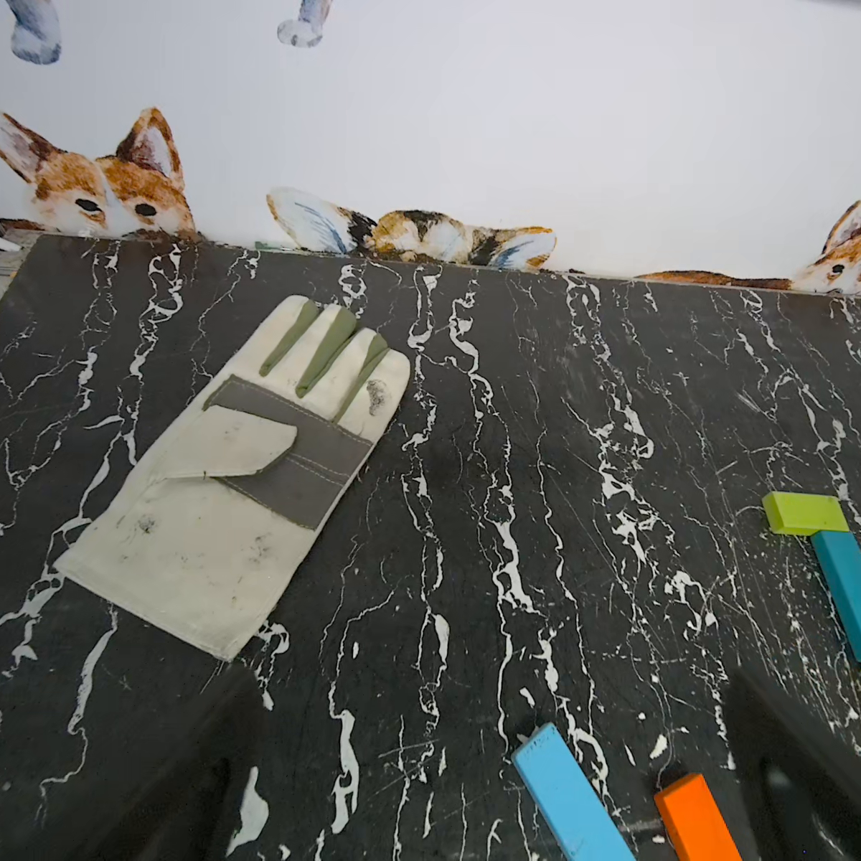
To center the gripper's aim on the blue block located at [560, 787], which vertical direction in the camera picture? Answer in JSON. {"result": "down"}
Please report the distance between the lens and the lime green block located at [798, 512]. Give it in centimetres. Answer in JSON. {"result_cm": 39.3}
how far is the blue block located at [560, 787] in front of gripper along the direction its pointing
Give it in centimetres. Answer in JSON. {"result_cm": 8.8}
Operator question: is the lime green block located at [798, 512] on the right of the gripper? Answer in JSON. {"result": true}
